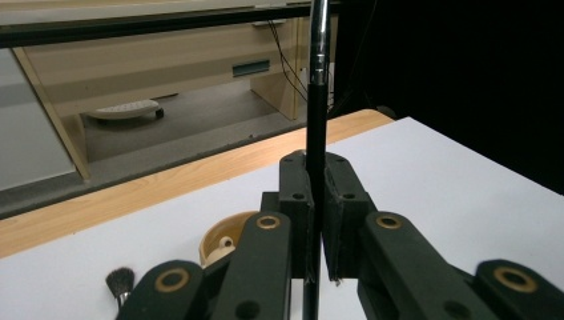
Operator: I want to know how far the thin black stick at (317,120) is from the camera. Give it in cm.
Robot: 9.2
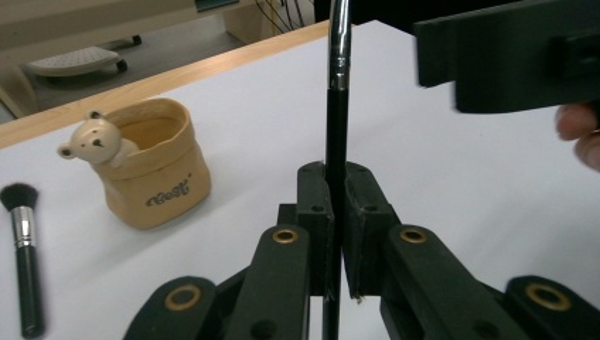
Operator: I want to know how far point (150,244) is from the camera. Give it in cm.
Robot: 24.5
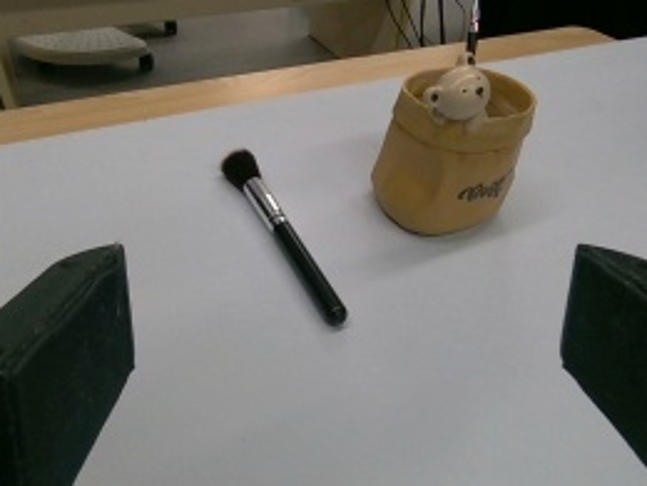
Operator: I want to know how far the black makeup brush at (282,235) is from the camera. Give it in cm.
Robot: 30.7
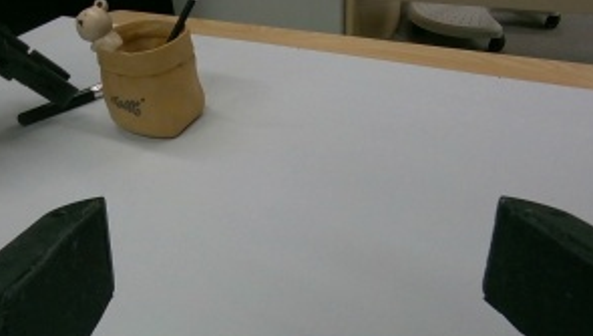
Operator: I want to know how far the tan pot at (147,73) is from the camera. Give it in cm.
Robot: 32.2
